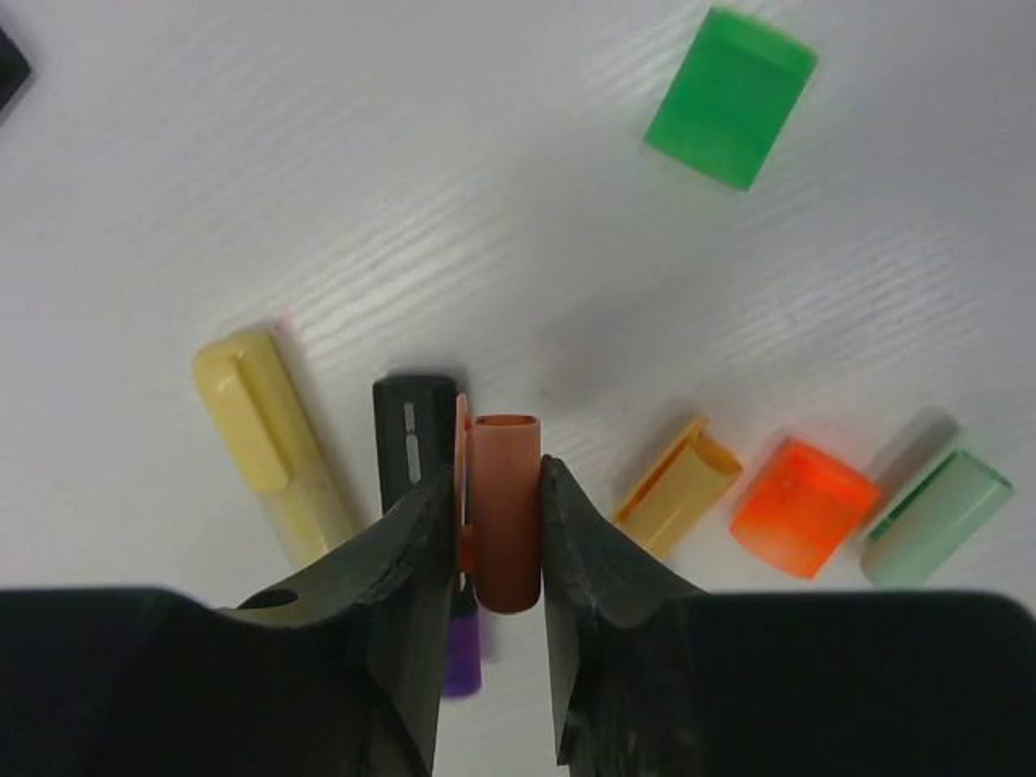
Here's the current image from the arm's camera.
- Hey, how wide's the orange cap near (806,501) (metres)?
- 0.027m
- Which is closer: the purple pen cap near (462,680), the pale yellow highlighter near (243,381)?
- the pale yellow highlighter
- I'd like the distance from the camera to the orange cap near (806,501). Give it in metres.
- 0.165m
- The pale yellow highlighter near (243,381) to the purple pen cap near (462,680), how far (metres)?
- 0.113m
